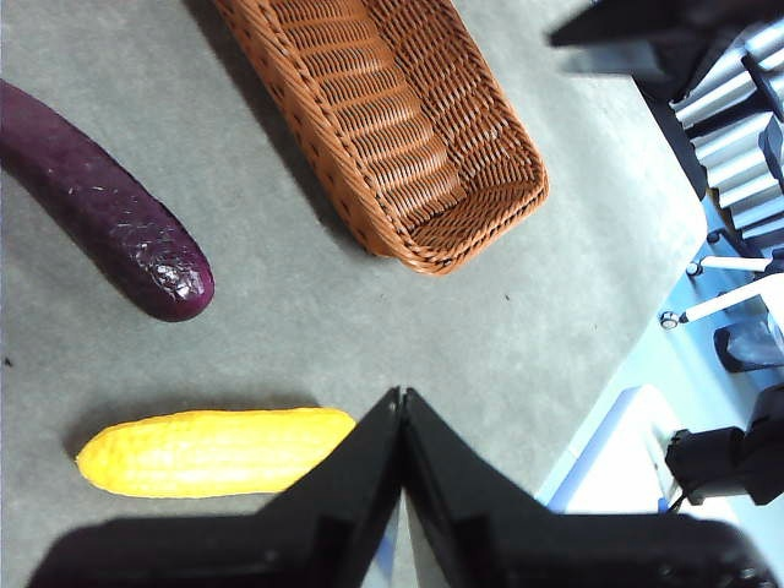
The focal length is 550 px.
> If the corn slid a bit rightward in the camera's view, would the room between it and the gripper become smaller or larger?
smaller
> If this photo were printed on thin paper and viewed from the printed side, on which side would the corn be: left or right?
left
